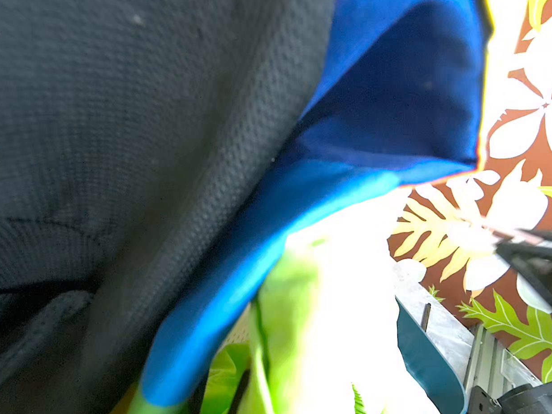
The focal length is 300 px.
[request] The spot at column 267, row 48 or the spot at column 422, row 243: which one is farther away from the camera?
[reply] the spot at column 422, row 243
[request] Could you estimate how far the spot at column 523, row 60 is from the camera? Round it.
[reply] approx. 0.59 m
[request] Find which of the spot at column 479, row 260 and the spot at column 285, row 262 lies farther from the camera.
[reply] the spot at column 479, row 260
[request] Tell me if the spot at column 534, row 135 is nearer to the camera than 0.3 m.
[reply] nope
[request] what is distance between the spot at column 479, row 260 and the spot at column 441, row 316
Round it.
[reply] approx. 0.15 m
